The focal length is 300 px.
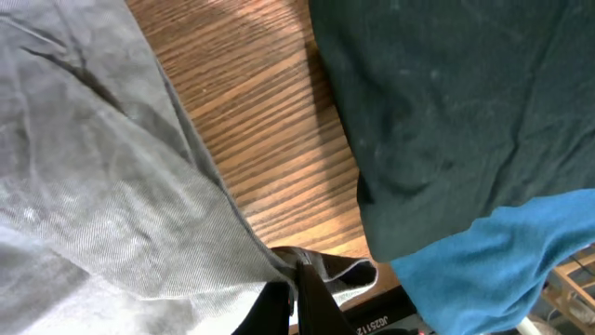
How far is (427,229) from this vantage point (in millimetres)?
191

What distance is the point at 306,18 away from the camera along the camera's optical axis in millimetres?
122

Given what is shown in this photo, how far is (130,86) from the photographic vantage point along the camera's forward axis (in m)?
0.119

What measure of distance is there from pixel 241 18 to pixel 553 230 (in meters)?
0.304

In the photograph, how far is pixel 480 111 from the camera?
0.157 metres

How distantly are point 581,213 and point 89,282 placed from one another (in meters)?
0.370

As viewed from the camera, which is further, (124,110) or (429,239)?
(429,239)

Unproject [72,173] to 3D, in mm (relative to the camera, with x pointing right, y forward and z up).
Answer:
(-97, 130, -3)

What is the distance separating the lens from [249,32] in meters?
0.120

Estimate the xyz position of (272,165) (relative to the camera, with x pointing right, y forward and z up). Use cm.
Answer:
(-1.2, 16.0, 0.1)

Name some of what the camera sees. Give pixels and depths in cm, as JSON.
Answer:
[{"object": "grey shorts", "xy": [111, 186], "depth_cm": 13.5}]

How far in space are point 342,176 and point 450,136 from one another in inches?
2.41

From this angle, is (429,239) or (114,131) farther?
(429,239)

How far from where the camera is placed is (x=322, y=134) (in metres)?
0.156

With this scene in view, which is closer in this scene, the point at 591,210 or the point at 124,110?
the point at 124,110

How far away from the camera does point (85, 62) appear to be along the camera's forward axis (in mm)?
112

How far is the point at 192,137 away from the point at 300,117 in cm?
5.1

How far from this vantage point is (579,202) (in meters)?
0.245
